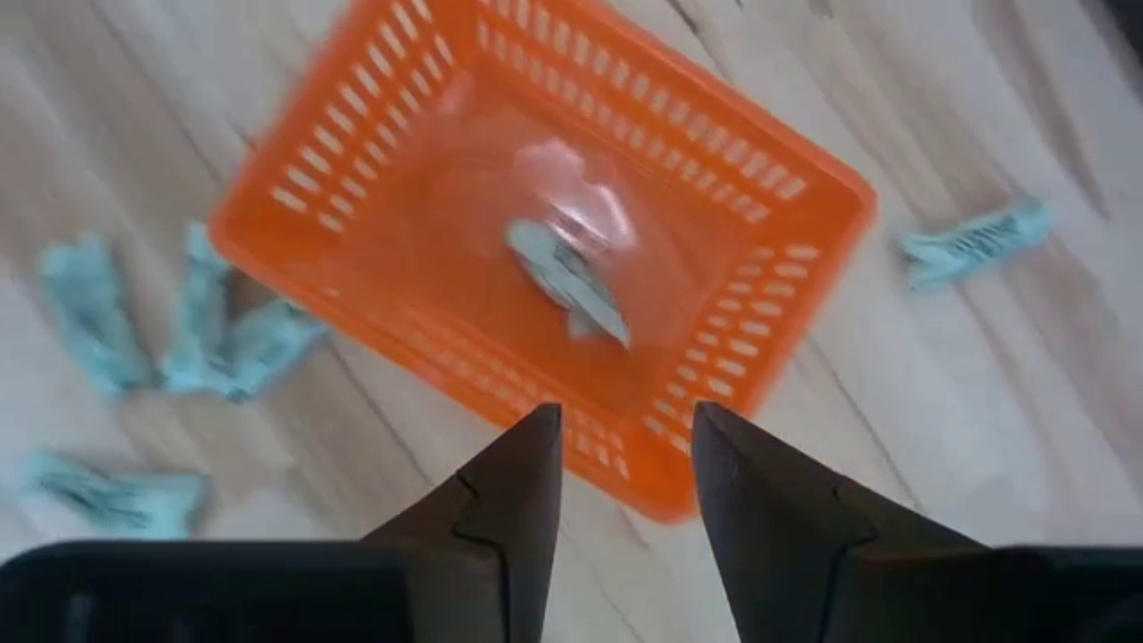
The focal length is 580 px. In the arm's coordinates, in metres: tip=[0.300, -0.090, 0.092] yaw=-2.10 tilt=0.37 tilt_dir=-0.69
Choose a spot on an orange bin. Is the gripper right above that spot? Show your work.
Orange bin: pixel (490, 113)
Where the gripper would land: (586, 377)
Offset right in the image ≈ -0.035 m
Offset up in the image ≈ 0.096 m
Image right, in the arm's axes = (cos(yaw), sin(yaw)) = (cos(-2.10), sin(-2.10)) = (-0.505, -0.863)
Image up, in the arm's axes = (-sin(yaw), cos(yaw)) = (0.863, -0.505)
Move = offset right × image right + offset up × image up = -0.035 × (-0.505, -0.863) + 0.096 × (0.863, -0.505) = (0.101, -0.018) m
Target = tip + move = (0.300, -0.090) + (0.101, -0.018) = (0.401, -0.108) m
Distance to move = √(0.101² + (-0.018)²) = 0.103 m
Lined up (within 0.02 m)? 0.103 ≥ 0.02, so no
